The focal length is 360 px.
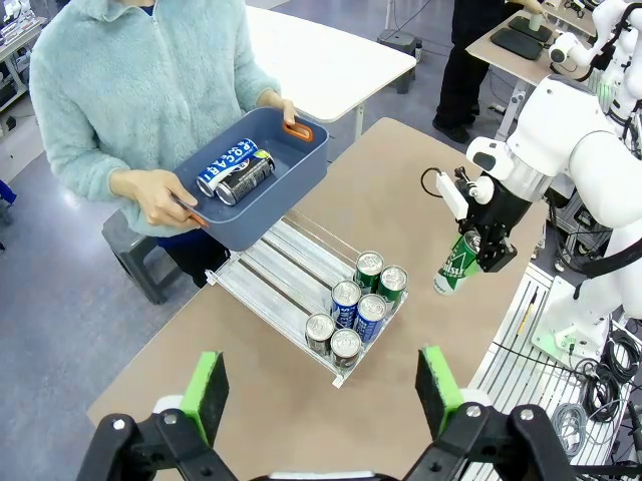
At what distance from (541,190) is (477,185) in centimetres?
9.2

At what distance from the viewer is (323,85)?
4.021 ft

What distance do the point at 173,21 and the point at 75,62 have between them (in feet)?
0.63

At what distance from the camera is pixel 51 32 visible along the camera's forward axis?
40.8 cm

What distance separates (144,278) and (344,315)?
123.6 cm

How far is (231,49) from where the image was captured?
2.190 feet

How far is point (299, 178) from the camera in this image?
0.64 metres

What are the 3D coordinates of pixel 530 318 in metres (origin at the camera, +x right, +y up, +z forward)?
(0.583, -0.211, 0.890)

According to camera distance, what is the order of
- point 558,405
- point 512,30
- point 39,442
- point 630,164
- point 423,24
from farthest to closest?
1. point 423,24
2. point 512,30
3. point 39,442
4. point 558,405
5. point 630,164

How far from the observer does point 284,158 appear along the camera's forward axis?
733mm

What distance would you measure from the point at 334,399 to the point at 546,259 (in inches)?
69.48

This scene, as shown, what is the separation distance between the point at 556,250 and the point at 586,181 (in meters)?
1.88

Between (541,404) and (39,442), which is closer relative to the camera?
(541,404)

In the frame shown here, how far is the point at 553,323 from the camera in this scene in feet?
2.77

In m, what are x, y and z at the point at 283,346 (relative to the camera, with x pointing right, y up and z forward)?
(-0.081, -0.213, 0.726)

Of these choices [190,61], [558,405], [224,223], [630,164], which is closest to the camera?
[630,164]

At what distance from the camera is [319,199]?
0.93 metres

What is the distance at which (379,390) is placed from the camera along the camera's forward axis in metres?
0.68

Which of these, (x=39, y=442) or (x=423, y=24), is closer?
(x=39, y=442)

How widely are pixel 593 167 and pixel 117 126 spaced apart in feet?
2.45

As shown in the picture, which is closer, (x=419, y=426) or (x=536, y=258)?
(x=419, y=426)

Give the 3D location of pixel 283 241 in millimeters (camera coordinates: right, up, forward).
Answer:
(-93, 6, 854)

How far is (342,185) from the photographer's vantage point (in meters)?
0.95
